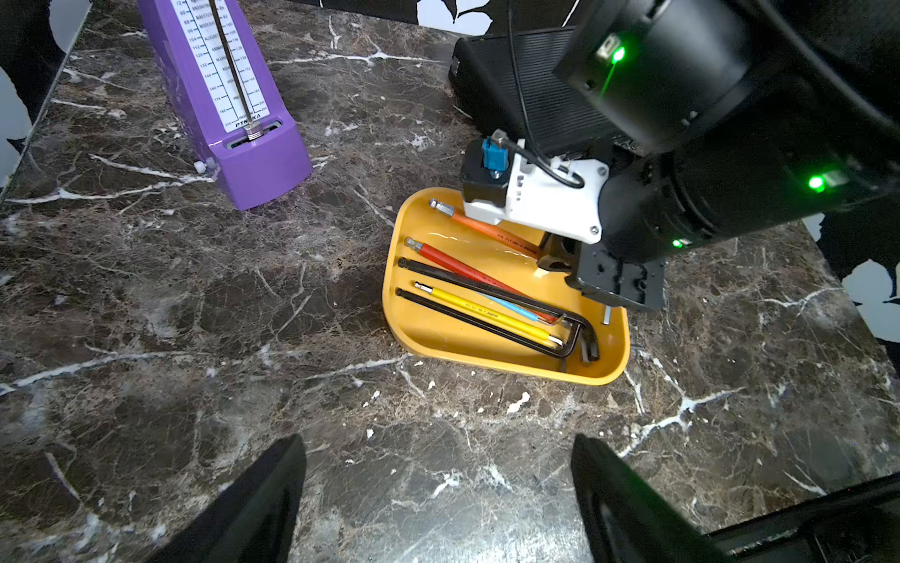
From fingertips to the purple metronome at column 239, row 122, what's the distance? Measure in centimetres. Just the number.
31.6
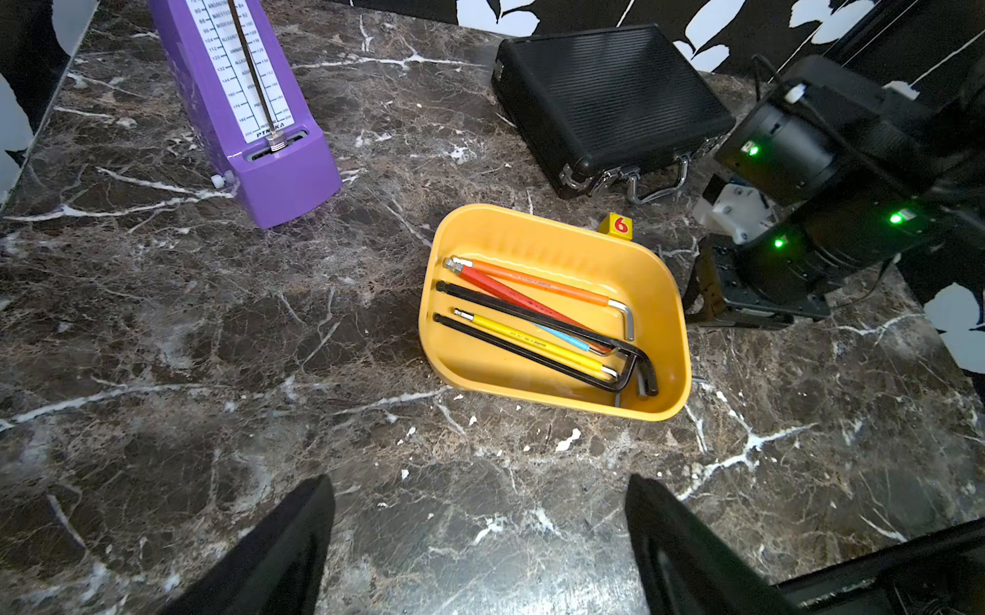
From fingertips to the purple metronome at column 261, row 135, what's the distance? Measure in centimetres. Just the number.
31.8
